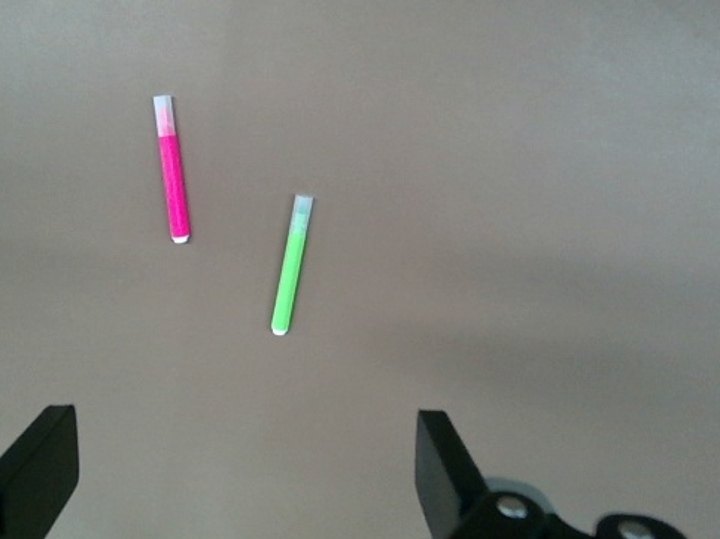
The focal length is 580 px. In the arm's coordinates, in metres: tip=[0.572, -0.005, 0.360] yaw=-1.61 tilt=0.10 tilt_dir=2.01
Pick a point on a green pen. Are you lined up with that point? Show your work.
Green pen: at (303, 203)
Going straight down, the gripper lands at: (309, 216)
Offset right in the picture ≈ -0.006 m
Offset up in the picture ≈ 0.012 m
Picture right, in the arm's axes = (cos(yaw), sin(yaw)) = (cos(-1.61), sin(-1.61)) = (-0.039, -0.999)
Picture up, in the arm's axes = (-sin(yaw), cos(yaw)) = (0.999, -0.039)
Move = offset right × picture right + offset up × picture up = -0.006 × (-0.039, -0.999) + 0.012 × (0.999, -0.039) = (0.012, 0.006) m
Target = tip + move = (0.572, -0.005) + (0.012, 0.006) = (0.584, 0.001) m
Distance to move = √(0.012² + 0.006²) = 0.013 m
Lined up (within 0.02 m)? 0.013 < 0.02, so yes
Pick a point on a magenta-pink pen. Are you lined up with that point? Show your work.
Magenta-pink pen: at (173, 180)
Going straight down, the gripper lands at: (309, 216)
Offset right in the picture ≈ -0.121 m
Offset up in the picture ≈ 0.033 m
Picture right, in the arm's axes = (cos(yaw), sin(yaw)) = (cos(-1.61), sin(-1.61)) = (-0.039, -0.999)
Picture up, in the arm's axes = (-sin(yaw), cos(yaw)) = (0.999, -0.039)
Move = offset right × picture right + offset up × picture up = -0.121 × (-0.039, -0.999) + 0.033 × (0.999, -0.039) = (0.038, 0.120) m
Target = tip + move = (0.572, -0.005) + (0.038, 0.120) = (0.610, 0.115) m
Distance to move = √(0.038² + 0.120²) = 0.126 m
Lined up (within 0.02 m)? 0.126 ≥ 0.02, so no
